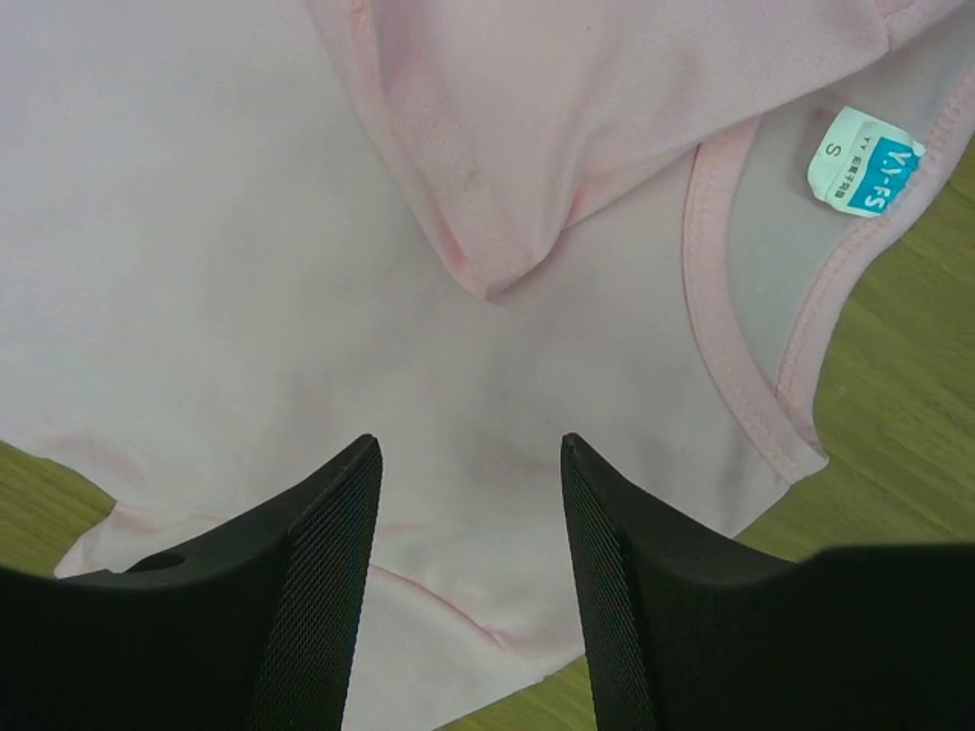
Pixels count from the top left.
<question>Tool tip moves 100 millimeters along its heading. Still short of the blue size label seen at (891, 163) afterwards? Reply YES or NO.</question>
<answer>NO</answer>
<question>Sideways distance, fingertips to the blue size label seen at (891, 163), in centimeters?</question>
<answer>12.2 centimeters to the right</answer>
